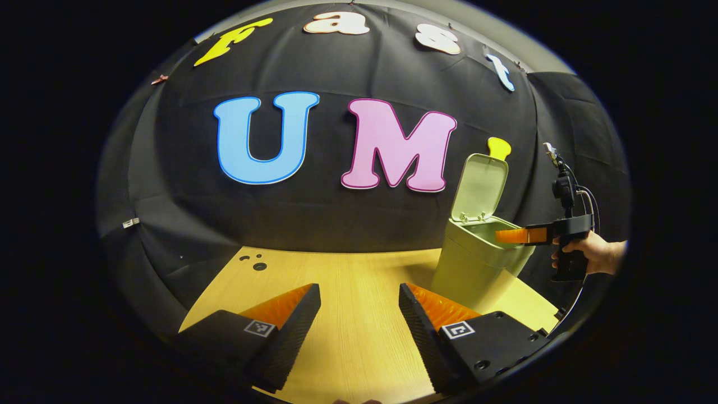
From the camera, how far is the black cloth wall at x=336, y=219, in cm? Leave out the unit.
57.2
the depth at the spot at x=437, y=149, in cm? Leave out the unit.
50.5
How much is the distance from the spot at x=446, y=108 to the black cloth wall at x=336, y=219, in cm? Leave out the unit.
55.3
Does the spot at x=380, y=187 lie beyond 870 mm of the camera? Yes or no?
No
